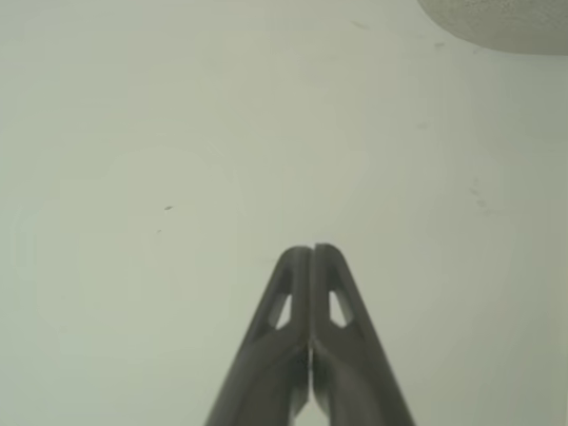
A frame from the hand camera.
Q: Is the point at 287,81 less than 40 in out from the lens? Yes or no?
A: Yes.
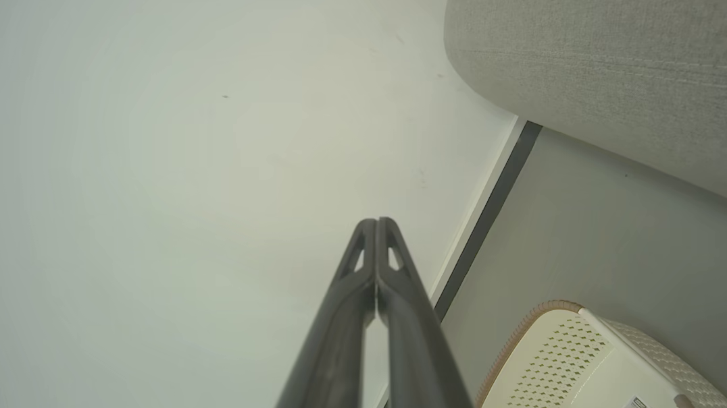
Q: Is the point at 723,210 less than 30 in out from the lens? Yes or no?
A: Yes.
